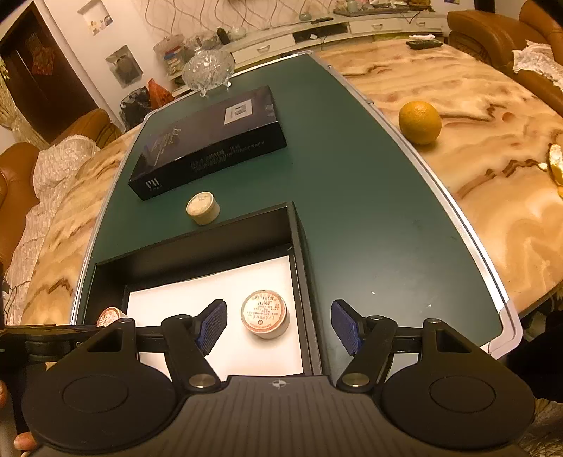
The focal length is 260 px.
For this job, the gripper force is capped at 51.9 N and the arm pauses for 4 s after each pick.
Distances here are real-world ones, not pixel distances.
Question: dist the point at (x=428, y=266) to the point at (x=443, y=168)?
Answer: about 15.9 cm

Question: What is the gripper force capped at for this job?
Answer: The gripper force is capped at 51.9 N.

Question: At what distance from the camera does the point at (x=255, y=349) appear?
Answer: about 22.7 cm

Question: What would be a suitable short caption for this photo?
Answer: A black gripper reaches over a dark green surface holding an open black box with small round pieces in it.

Question: depth from camera for the point @ (x=493, y=196)
Answer: about 24.5 cm

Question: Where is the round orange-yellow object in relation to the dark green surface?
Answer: It is next to the dark green surface, on its right side.

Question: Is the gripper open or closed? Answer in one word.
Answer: Open

Question: How far is the point at (x=238, y=98) away from the point @ (x=493, y=196)?
Answer: about 44.9 cm

